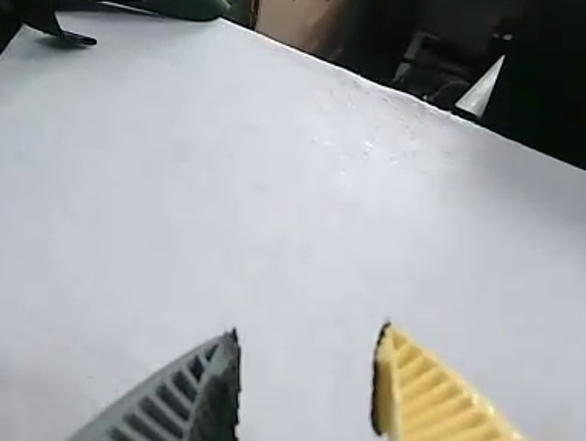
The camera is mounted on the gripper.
Input: What's the z-distance of pixel x=393, y=231 from the camera?
Output: About 38.2 cm
Input: I need the actual distance from pixel x=255, y=320 to pixel x=488, y=429, not the on-screen one.
Output: About 22.1 cm
Input: Give me the depth of pixel x=255, y=320.
Output: About 31.8 cm
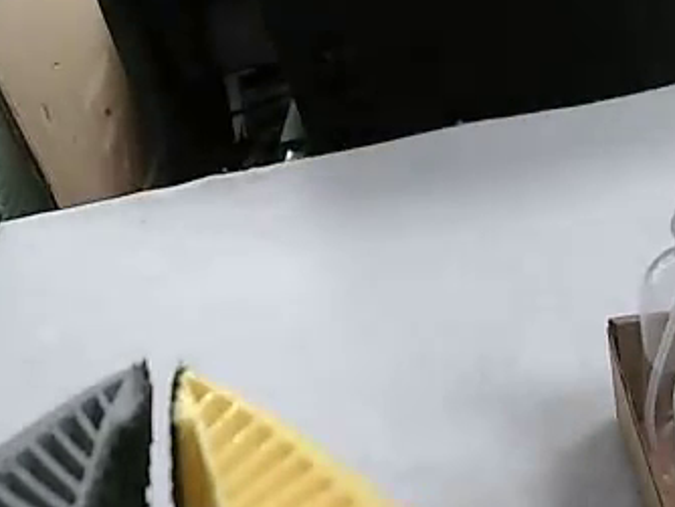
Input: What's the z-distance of pixel x=144, y=17 from the camera?
Output: About 155.8 cm
Input: I need the actual distance from pixel x=631, y=136 to pixel x=350, y=154, not the on-screen one.
Output: About 16.5 cm
Input: Give me the depth of pixel x=170, y=219.
Output: About 58.5 cm
